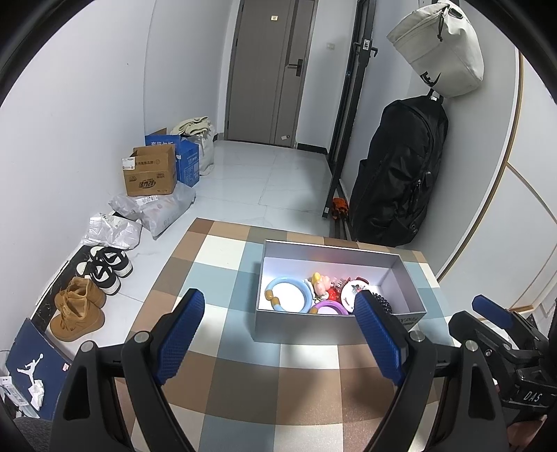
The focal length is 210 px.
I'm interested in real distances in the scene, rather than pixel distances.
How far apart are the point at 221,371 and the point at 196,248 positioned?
185mm

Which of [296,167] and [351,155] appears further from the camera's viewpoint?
[296,167]

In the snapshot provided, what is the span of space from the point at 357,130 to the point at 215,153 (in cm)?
133.4

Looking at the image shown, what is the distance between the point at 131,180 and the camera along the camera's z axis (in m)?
0.866

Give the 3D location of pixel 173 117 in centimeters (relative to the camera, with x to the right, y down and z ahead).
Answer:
(-76.5, -87.5, 125.4)

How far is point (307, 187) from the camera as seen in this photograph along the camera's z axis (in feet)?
5.018

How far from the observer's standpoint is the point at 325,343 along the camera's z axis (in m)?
0.207

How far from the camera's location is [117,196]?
86.2cm

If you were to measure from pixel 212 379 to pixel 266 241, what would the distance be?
16.1 cm

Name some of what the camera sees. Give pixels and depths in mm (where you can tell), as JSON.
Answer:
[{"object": "blue ring", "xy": [288, 294]}, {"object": "tabletop", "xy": [243, 382], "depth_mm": 168}, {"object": "purple ring", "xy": [332, 305]}, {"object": "grey box", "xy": [334, 325], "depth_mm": 182}]

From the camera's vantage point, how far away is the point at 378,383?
172mm

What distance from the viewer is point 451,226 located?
0.382 meters

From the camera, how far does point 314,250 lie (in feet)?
0.827

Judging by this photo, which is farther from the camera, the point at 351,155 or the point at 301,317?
the point at 351,155

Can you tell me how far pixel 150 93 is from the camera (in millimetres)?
893

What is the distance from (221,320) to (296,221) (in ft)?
3.210

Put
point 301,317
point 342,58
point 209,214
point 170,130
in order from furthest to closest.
1. point 342,58
2. point 170,130
3. point 209,214
4. point 301,317

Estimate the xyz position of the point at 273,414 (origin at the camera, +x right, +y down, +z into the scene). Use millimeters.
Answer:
(-4, 160, 145)
